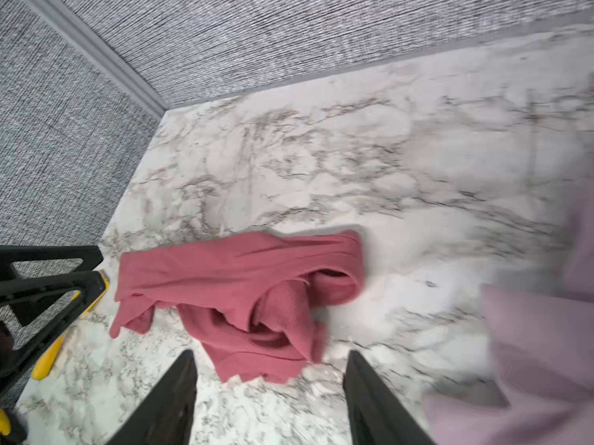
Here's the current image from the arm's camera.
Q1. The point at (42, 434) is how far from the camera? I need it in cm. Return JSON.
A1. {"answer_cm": 41.5}

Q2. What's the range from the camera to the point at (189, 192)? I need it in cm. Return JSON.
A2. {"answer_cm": 48.6}

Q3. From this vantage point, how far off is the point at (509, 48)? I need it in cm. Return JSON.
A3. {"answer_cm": 31.5}

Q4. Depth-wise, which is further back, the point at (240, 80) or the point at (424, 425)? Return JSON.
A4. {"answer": "point at (240, 80)"}

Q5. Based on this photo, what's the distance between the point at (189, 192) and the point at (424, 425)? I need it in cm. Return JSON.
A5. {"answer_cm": 44.8}

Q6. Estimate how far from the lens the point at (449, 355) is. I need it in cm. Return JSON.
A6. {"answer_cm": 23.6}

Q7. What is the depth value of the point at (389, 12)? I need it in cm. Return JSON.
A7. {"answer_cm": 37.0}

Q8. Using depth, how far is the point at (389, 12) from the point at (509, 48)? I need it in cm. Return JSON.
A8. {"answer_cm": 15.1}

